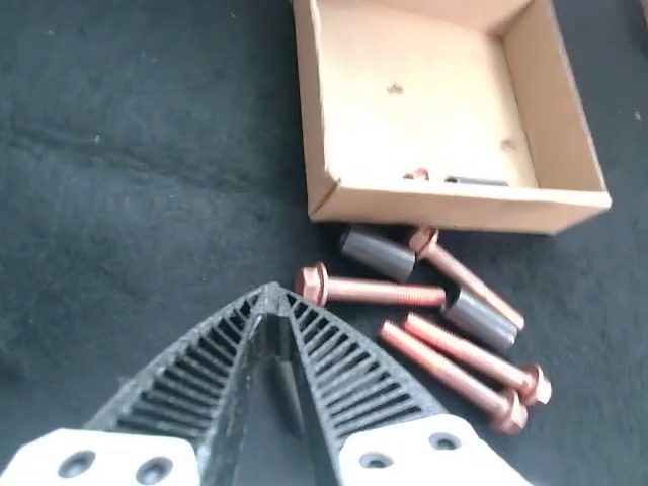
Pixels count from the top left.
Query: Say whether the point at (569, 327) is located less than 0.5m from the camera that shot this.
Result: yes
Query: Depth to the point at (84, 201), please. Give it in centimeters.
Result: 18.8cm
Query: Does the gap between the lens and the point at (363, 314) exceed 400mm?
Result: no
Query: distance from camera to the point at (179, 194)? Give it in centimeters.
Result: 20.2cm
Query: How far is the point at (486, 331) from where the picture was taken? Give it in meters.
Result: 0.204m
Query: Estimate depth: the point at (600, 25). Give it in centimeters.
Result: 36.6cm
